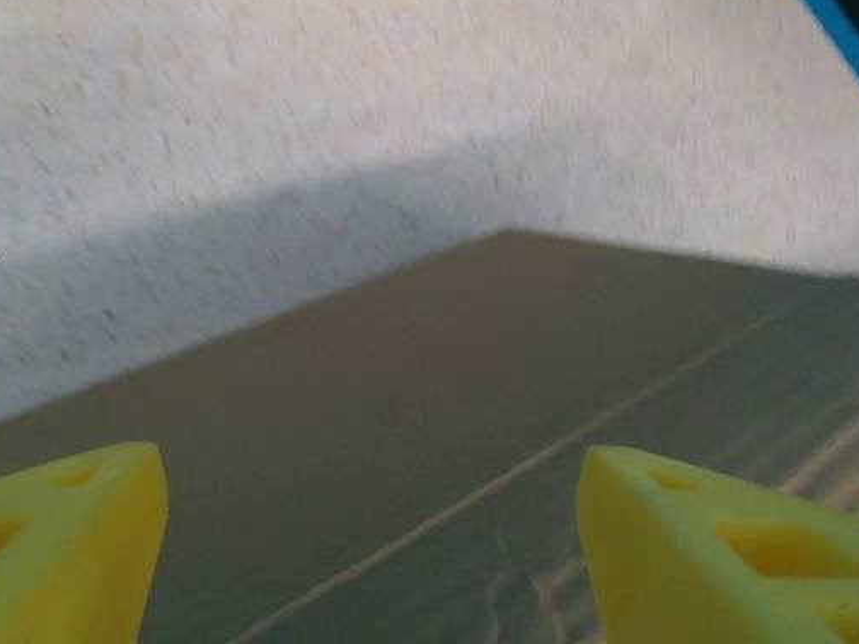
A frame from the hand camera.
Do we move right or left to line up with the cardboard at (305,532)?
left

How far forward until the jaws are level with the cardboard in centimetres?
4.0

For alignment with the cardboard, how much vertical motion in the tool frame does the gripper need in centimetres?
6.1 down

